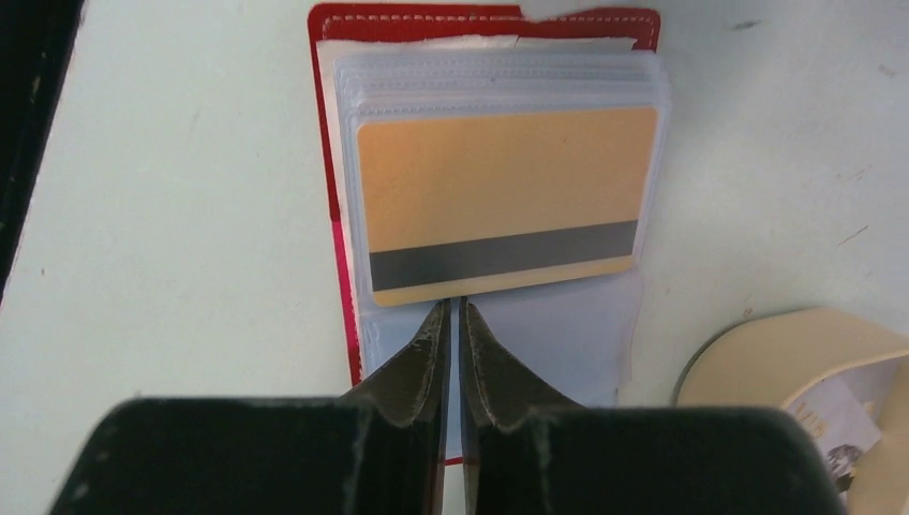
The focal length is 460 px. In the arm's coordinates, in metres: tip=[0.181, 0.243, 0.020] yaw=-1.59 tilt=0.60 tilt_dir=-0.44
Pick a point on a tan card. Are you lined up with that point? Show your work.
Tan card: at (503, 193)
Going straight down, the gripper lands at: (445, 297)
Offset right in the image ≈ 0.011 m
Offset up in the image ≈ 0.040 m
Image right, in the arm's axes = (cos(yaw), sin(yaw)) = (cos(-1.59), sin(-1.59)) = (-0.019, -1.000)
Image up, in the arm's axes = (-sin(yaw), cos(yaw)) = (1.000, -0.019)
Move = offset right × image right + offset up × image up = 0.011 × (-0.019, -1.000) + 0.040 × (1.000, -0.019) = (0.040, -0.012) m
Goal = tip + move = (0.181, 0.243) + (0.040, -0.012) = (0.221, 0.231) m
Distance to move = √(0.040² + (-0.012)²) = 0.042 m
Lined up (within 0.02 m)? 0.042 ≥ 0.02, so no
